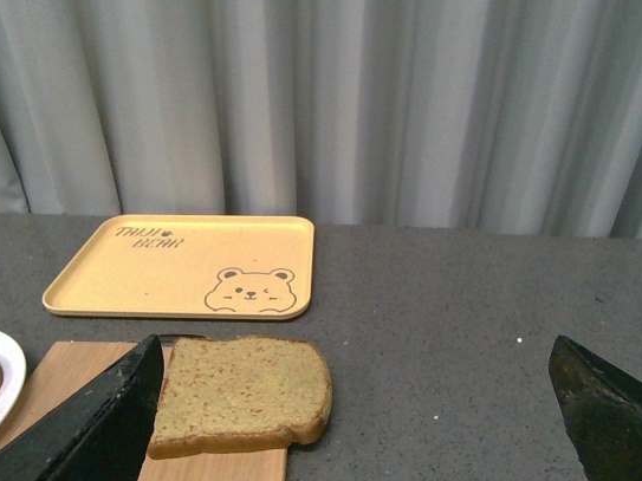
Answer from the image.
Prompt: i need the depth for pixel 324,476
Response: Depth: 35.9 cm.

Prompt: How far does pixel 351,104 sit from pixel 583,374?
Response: Just about 57.8 cm.

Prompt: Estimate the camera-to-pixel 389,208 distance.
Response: Somewhere near 74.2 cm.

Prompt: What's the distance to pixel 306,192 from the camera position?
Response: 72.5 cm from the camera.

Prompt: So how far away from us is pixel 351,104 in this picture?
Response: Its depth is about 62.9 cm.

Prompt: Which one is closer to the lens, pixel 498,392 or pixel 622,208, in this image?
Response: Pixel 498,392 is in front.

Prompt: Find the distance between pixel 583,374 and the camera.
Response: It's roughly 8.9 cm from the lens.

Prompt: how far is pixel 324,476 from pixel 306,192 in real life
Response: The distance is about 44.8 cm.

